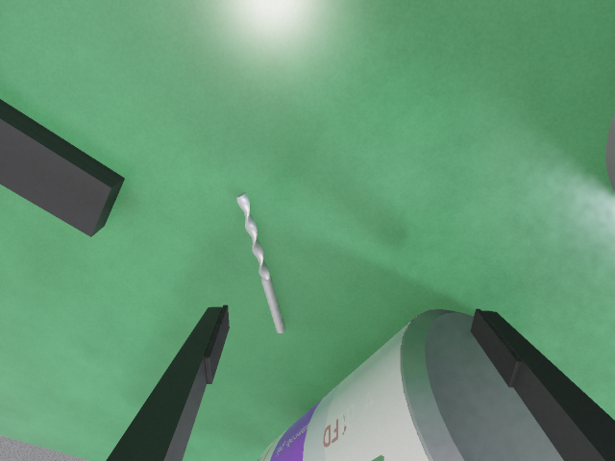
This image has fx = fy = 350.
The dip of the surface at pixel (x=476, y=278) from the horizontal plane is 0°.
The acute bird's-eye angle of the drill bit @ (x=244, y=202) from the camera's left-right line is 80°.
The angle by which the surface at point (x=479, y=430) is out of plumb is 0°.
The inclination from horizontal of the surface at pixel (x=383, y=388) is 86°.
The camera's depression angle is 56°.
